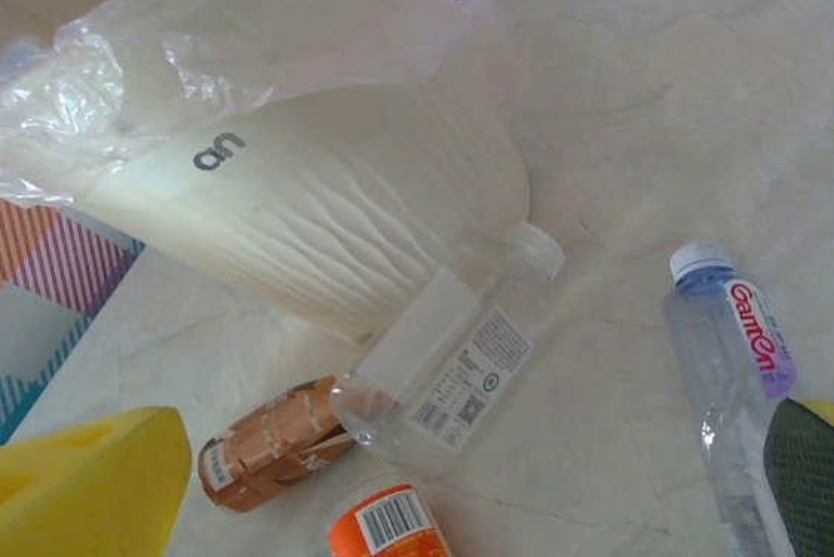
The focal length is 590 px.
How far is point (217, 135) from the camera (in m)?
0.241
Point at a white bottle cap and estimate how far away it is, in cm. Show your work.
Position in the image: (698, 256)
Opposite edges: (670, 267), (726, 252)
Size in the image = √((726 − 670)² + (267 − 252)²) = 58 px
Physical size ≈ 3.2 cm
Depth = focal length × physical size / size in the image = 590 × 3.2 / 58 = 32.6 cm
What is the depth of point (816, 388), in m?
0.306
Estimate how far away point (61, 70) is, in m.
0.198
